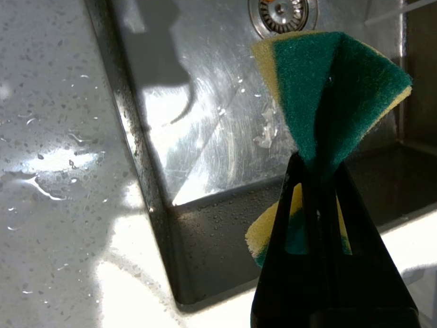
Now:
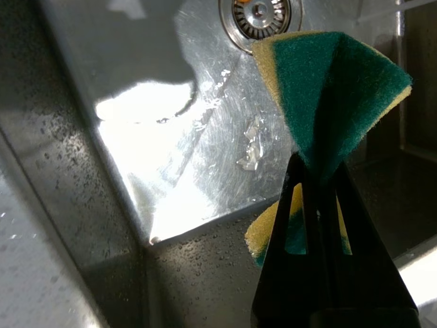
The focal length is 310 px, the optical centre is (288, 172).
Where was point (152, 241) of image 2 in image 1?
[174, 203]
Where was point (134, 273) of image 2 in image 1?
[162, 219]
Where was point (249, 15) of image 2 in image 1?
[272, 12]
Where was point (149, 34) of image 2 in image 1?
[189, 20]
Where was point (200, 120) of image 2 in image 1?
[225, 98]
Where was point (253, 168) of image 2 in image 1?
[268, 146]
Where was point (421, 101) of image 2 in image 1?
[421, 99]
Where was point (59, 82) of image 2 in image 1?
[116, 51]
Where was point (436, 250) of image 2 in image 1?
[427, 216]
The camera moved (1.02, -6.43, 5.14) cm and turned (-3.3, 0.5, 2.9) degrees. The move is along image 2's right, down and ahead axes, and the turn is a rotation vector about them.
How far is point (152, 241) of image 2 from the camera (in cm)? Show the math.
Same point in image 1: (174, 203)
Lens distortion: small
Without the rotation = (174, 203) rotated by (3.3, -0.5, -2.9) degrees = (173, 191)
Disparity in y = 191 - 241 = -50 px
Pixels from centre = 191 - 172 = 19 px
Depth = (focal length * move down - pixels from centre * move ahead) / disparity = (310 * (-6.43) - 19 * 5.14) / (-50) = (-1993.3 - 97.66) / (-50) = -2090.96 / (-50) = 41.8 cm
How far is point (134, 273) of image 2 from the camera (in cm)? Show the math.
Same point in image 1: (162, 219)
Lens distortion: small
Without the rotation = (162, 219) rotated by (3.3, -0.5, -2.9) degrees = (162, 207)
Disparity in y = 207 - 273 = -66 px
Pixels from centre = 207 - 172 = 35 px
Depth = (focal length * move down - pixels from centre * move ahead) / disparity = (310 * (-6.43) - 35 * 5.14) / (-66) = (-1993.3 - 179.9) / (-66) = -2173.2 / (-66) = 32.9 cm
